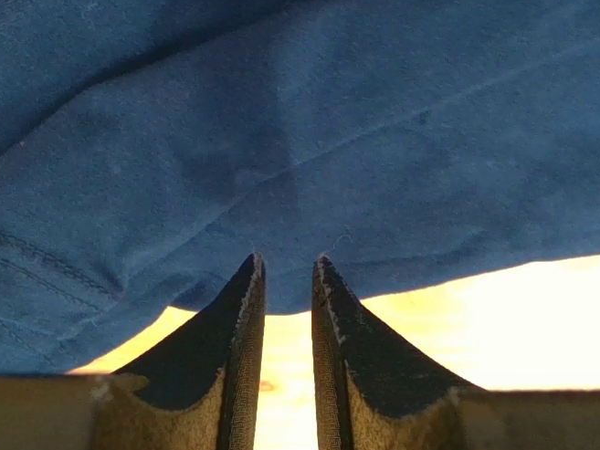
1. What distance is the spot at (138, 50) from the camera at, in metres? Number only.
0.136
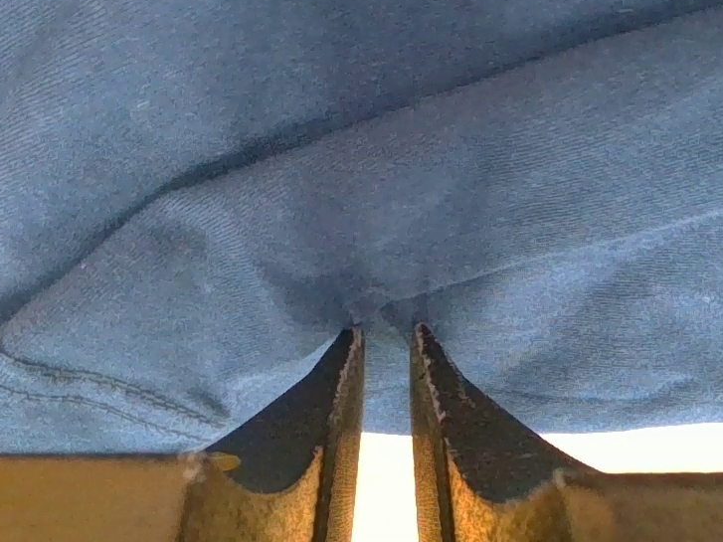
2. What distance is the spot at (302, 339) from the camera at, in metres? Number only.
0.145
